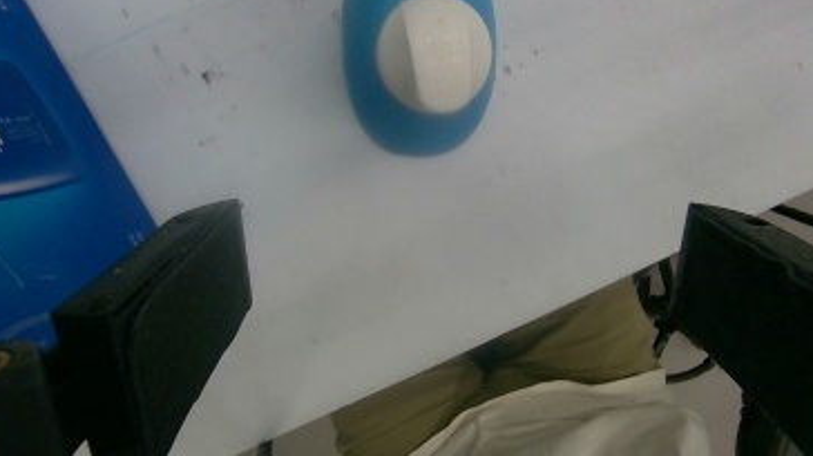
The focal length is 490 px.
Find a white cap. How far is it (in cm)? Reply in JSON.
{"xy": [436, 48], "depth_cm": 12.9}
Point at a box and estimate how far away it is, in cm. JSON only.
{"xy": [43, 217], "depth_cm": 22.5}
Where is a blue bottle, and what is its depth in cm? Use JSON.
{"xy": [418, 25], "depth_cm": 13.0}
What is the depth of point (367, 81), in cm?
14.9
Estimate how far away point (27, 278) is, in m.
0.204
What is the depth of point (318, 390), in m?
0.363
